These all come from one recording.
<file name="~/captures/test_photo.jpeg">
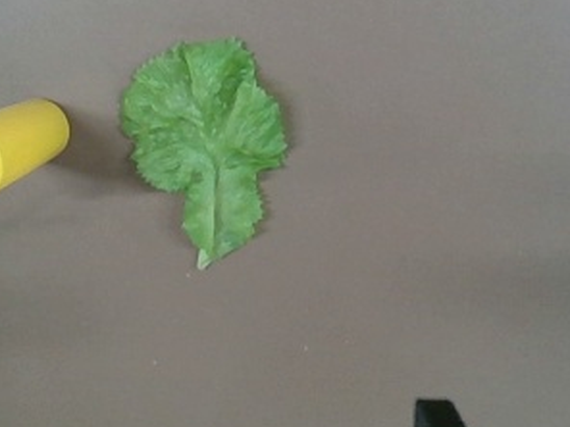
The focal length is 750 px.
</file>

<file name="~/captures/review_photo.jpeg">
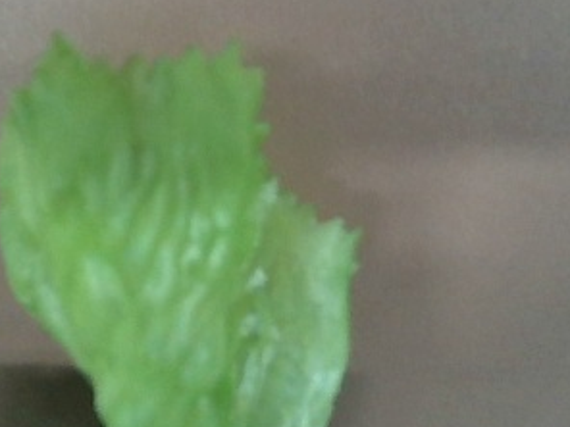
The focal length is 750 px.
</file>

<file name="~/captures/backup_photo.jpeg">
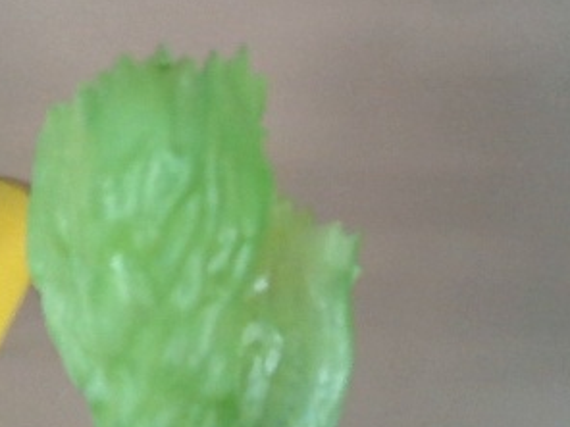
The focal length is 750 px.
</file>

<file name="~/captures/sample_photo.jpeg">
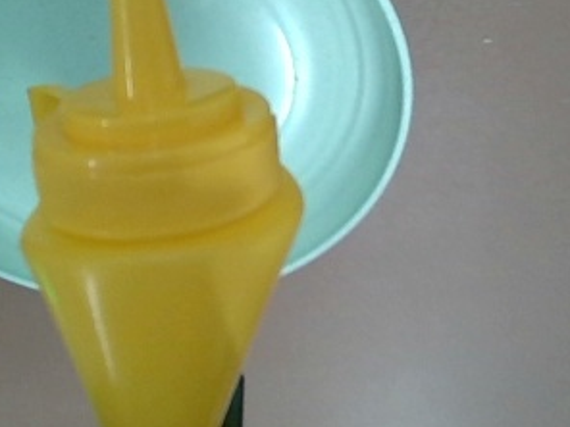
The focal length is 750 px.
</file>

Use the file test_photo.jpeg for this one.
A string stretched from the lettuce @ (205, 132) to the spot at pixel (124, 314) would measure 7 in.
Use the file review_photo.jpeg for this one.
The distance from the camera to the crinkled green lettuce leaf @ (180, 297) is 4 in.
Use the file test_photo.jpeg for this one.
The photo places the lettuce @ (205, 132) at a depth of 21 in.
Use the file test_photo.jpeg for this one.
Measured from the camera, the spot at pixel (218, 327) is 23 in away.
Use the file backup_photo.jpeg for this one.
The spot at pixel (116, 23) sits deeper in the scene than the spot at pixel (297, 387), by 7 in.
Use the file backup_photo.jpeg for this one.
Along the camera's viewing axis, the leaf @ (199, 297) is 4 in out.
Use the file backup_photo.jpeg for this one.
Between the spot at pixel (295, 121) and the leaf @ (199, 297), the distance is 8 in.
